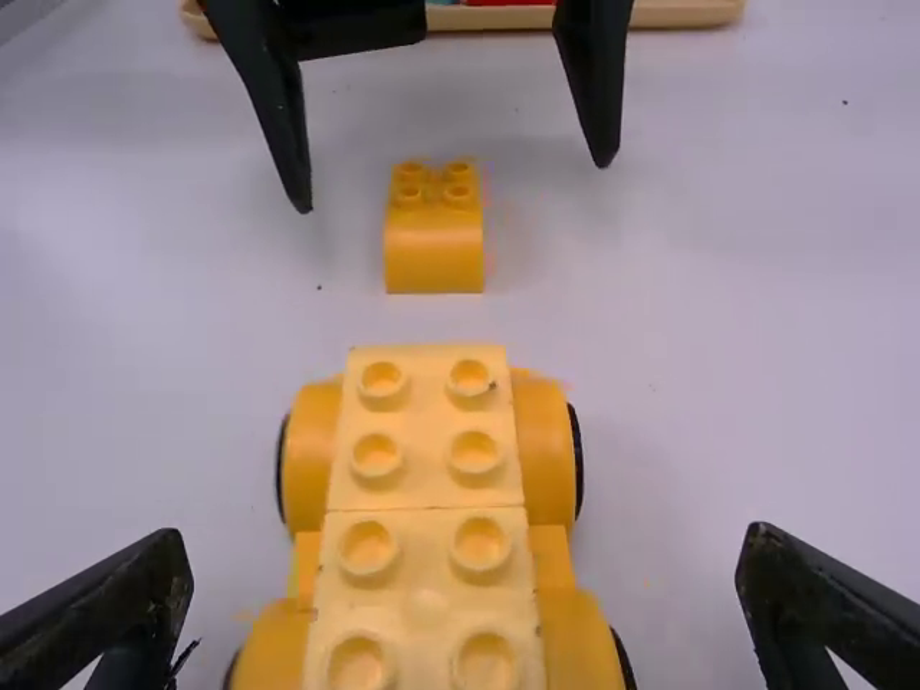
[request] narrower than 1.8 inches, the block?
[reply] Yes
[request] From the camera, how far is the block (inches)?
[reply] 6.9 inches
